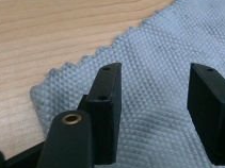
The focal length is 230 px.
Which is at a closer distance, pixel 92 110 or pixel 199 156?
pixel 92 110

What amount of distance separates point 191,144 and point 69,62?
90mm

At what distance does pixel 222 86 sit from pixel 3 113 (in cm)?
11.1

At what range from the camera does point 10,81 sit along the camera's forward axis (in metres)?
0.142

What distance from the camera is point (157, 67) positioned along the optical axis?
15.4 centimetres

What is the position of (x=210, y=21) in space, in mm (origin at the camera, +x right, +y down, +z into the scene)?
(80, -51, 180)

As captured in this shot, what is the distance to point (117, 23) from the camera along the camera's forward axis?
0.171 m

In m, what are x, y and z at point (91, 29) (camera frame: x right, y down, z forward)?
(-0.015, -0.040, 0.167)

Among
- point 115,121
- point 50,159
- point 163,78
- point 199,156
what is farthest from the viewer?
point 163,78

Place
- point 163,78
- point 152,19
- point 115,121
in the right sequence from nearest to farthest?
point 115,121 < point 163,78 < point 152,19

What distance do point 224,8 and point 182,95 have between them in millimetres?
99

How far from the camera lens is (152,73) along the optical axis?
5.98 inches

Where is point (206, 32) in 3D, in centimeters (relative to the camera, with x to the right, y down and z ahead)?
(7.4, -4.1, 17.4)

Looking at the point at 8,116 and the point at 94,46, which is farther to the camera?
the point at 94,46

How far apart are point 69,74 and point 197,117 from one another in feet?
0.262

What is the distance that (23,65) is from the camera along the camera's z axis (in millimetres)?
148

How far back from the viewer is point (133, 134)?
13.2 centimetres

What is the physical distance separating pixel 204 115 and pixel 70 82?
0.251 feet

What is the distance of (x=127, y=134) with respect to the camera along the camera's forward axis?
13.2 cm

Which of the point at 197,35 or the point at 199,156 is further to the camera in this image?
the point at 197,35

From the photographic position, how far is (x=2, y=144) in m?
0.123

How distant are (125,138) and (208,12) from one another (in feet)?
0.422

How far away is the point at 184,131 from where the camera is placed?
0.438ft
